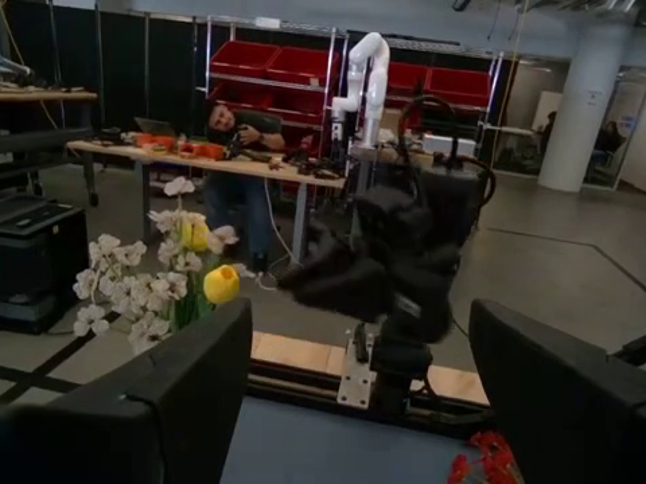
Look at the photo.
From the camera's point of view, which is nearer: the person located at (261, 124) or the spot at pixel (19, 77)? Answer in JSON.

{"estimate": "person located at (261, 124)"}

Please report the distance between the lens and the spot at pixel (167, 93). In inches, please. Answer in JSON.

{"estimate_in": 164.3}

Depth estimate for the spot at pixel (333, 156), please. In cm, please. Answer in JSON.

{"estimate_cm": 293.7}

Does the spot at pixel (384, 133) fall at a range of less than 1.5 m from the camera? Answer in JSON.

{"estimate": false}

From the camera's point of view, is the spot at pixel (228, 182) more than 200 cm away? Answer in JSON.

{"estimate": true}

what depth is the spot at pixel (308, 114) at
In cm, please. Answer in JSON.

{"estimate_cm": 387.0}

